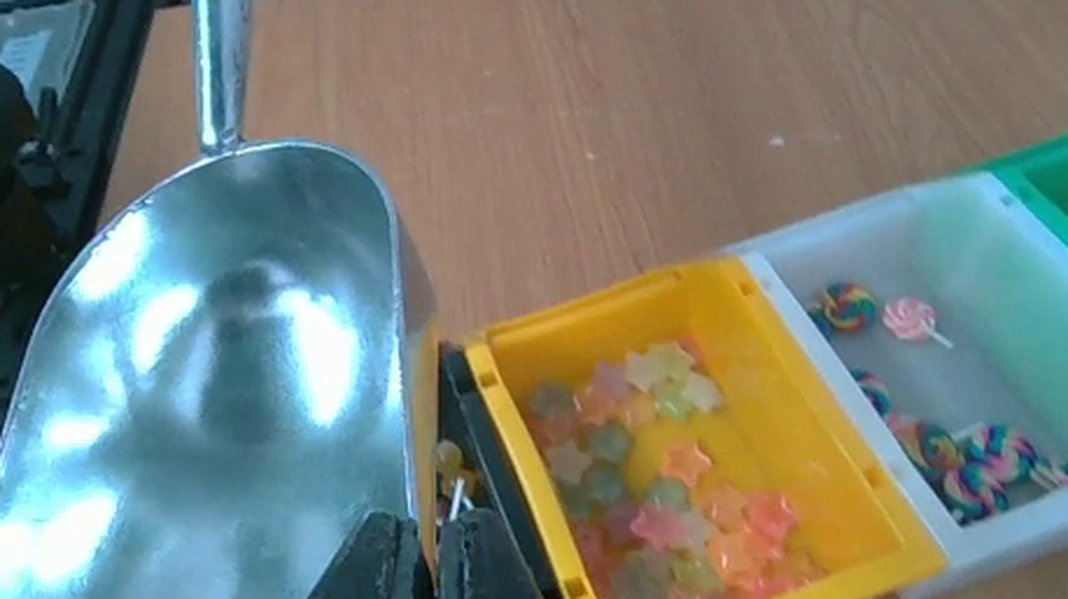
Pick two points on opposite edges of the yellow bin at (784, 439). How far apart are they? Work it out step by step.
True size ≈ 11.9 cm
Edges: (538, 529), (839, 409)
Apparent size = sqrt((839 - 538)^2 + (529 - 409)^2) = 324 px
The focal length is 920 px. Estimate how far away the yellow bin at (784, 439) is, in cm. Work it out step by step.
Distance = focal length * true size / apparent size = 920 * 11.9 / 324 = 33.8 cm
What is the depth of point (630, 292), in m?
0.425
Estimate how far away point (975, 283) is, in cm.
41.0
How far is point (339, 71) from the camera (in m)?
0.635
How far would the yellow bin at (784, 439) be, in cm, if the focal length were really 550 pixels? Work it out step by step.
Distance = focal length * true size / apparent size = 550 * 11.9 / 324 = 20.2 cm
